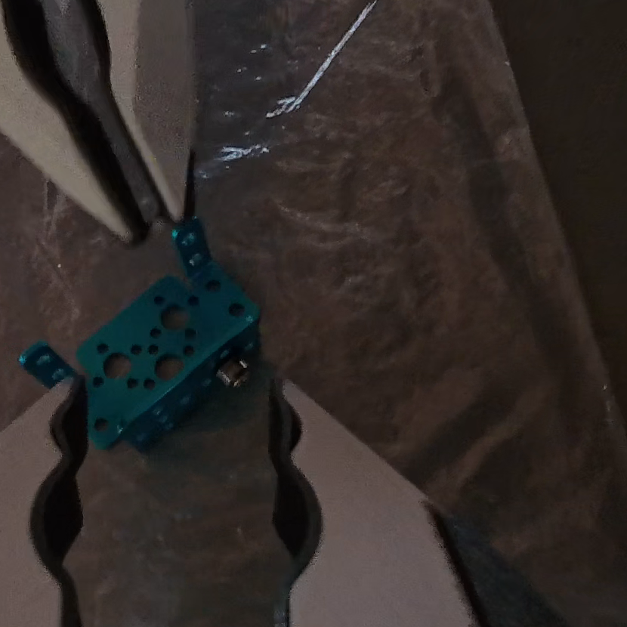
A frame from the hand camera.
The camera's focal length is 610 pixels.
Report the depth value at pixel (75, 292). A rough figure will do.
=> About 18 centimeters.
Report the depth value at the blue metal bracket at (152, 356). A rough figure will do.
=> About 15 centimeters.
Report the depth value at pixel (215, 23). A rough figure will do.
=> About 22 centimeters.
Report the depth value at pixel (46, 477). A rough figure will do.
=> About 9 centimeters.
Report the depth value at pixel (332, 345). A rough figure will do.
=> About 17 centimeters.
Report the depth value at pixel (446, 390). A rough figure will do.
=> About 16 centimeters.
